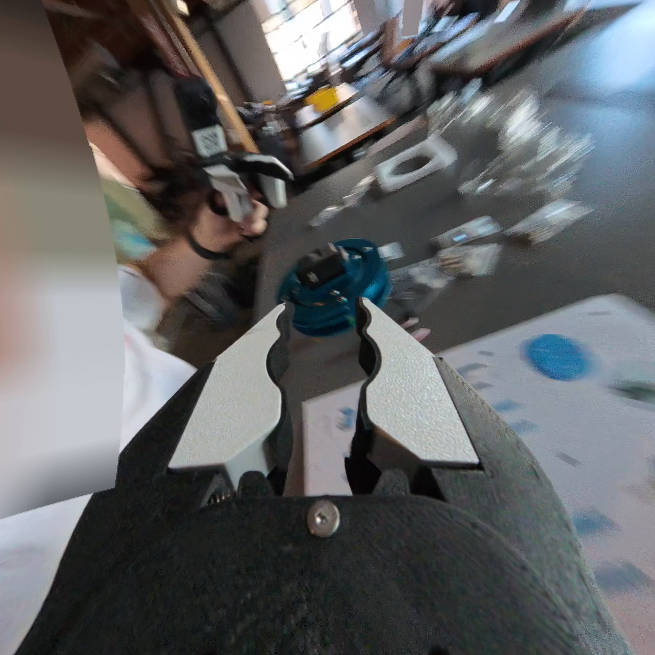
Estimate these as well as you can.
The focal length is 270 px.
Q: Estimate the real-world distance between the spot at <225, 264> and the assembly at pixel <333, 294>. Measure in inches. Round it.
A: Approximately 83 in.
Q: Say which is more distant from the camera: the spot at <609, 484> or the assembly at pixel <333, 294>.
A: I'd go with the assembly at pixel <333, 294>.
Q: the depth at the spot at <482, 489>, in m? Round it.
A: 0.06 m, roughly.
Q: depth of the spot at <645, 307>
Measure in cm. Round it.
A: Depth: 21 cm.
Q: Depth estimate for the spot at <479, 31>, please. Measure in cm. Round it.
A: It's about 251 cm away.
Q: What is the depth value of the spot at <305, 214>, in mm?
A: About 606 mm from the camera.
